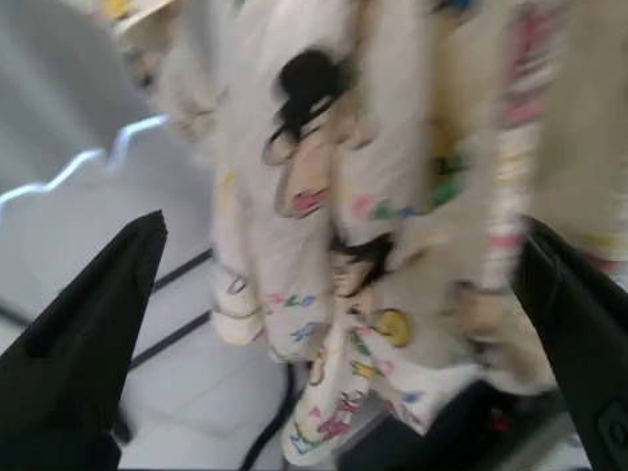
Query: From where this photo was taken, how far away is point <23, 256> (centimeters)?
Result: 109.6 centimeters.
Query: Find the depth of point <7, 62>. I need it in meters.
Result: 0.964 meters.
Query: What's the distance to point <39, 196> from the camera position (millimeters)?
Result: 1196 millimeters.
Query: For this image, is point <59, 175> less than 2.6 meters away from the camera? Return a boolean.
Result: True
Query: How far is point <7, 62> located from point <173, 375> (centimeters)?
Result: 81.3 centimeters.
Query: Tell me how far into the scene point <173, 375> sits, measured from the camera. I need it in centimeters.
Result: 89.8 centimeters.
